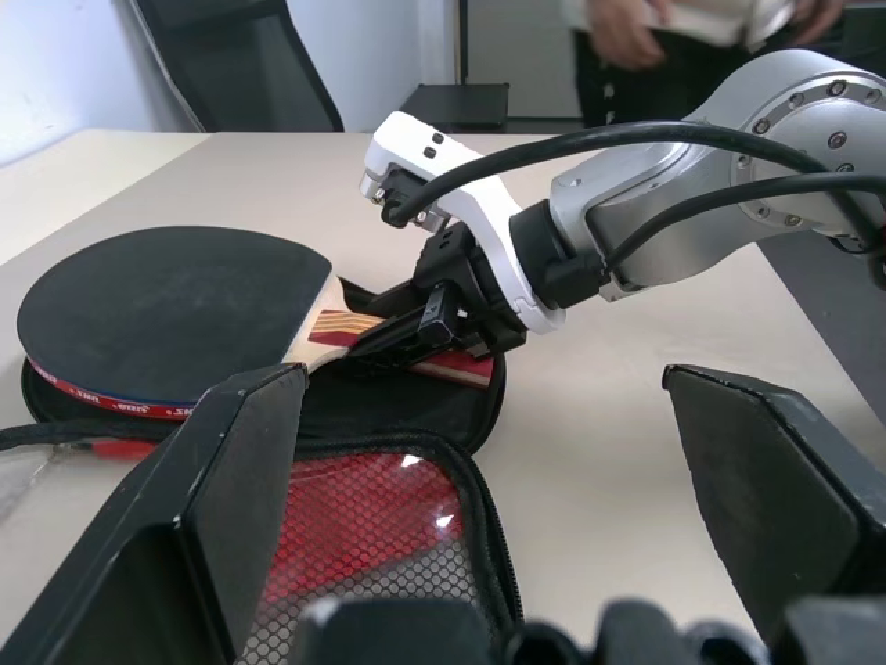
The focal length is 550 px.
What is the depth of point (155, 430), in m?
0.254
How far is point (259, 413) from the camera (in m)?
0.078
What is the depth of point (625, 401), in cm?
29.4
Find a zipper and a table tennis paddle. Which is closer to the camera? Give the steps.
Zipper: pixel (493, 522), depth: about 22.0 cm
Table tennis paddle: pixel (152, 315), depth: about 29.2 cm
Comparison: 22.0 < 29.2
Answer: zipper
